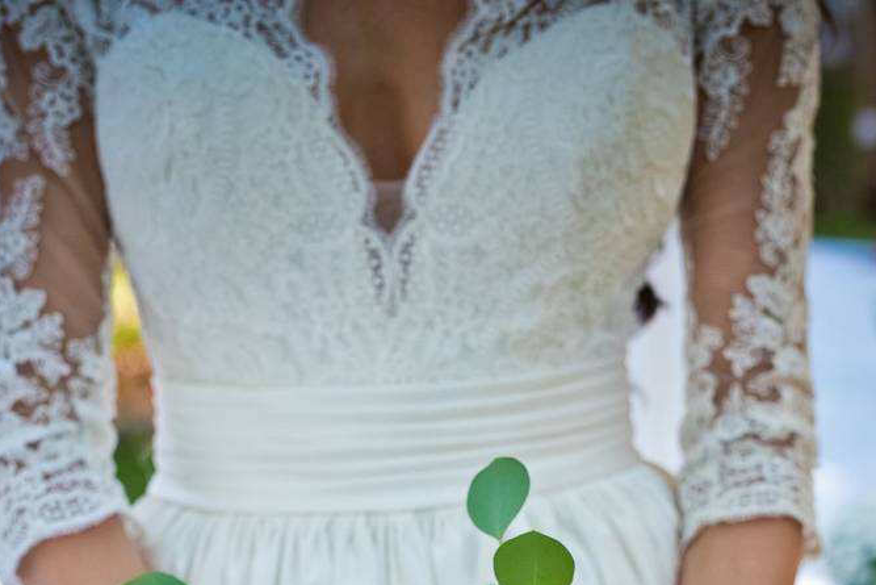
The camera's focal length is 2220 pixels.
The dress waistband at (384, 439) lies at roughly 132 centimetres from the camera.
